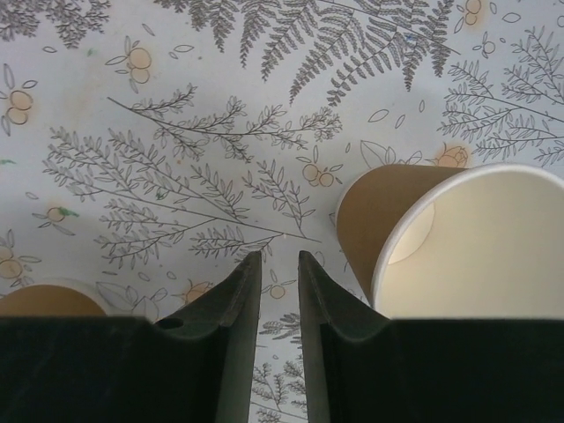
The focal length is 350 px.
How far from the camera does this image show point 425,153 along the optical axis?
0.673 feet

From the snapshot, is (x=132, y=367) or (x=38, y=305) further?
(x=38, y=305)

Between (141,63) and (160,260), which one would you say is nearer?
(141,63)

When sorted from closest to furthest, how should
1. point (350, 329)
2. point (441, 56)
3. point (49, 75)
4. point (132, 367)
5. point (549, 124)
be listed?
point (132, 367), point (350, 329), point (49, 75), point (441, 56), point (549, 124)

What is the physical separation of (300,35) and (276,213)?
0.315 feet

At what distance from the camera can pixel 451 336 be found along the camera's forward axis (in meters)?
0.033

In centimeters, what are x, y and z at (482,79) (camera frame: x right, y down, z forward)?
(11.5, -7.8, 19.7)

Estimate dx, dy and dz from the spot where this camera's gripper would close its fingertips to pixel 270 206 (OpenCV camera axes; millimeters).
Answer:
(-5, -24, 52)

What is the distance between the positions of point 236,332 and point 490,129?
20.2cm

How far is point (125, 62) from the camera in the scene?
16.9cm

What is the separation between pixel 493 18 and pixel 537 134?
75 millimetres

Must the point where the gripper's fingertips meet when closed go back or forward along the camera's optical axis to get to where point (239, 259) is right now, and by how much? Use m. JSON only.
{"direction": "forward", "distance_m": 0.058}

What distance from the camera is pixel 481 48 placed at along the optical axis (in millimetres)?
192

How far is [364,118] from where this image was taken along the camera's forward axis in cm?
19.4

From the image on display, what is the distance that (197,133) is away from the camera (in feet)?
0.602

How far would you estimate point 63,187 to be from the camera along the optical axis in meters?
0.181

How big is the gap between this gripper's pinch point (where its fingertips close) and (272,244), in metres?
0.059

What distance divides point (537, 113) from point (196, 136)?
0.203m

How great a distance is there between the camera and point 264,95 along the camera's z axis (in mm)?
183

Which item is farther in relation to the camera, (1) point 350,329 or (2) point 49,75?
(2) point 49,75

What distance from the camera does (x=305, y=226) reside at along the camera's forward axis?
0.207m

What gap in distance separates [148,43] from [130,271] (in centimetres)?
12.3

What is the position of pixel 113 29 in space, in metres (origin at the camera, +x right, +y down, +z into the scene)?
(-0.081, -0.089, 0.164)

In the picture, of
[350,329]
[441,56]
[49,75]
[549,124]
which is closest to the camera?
[350,329]

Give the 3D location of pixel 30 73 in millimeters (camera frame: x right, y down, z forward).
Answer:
(-121, -68, 165)

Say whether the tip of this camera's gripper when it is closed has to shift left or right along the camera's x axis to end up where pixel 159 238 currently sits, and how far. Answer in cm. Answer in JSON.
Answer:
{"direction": "left", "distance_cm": 6.8}

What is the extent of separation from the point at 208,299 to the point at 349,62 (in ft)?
0.491
